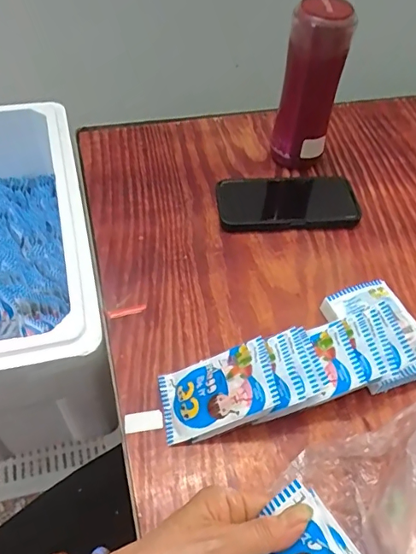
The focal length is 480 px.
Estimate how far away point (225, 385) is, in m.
0.407
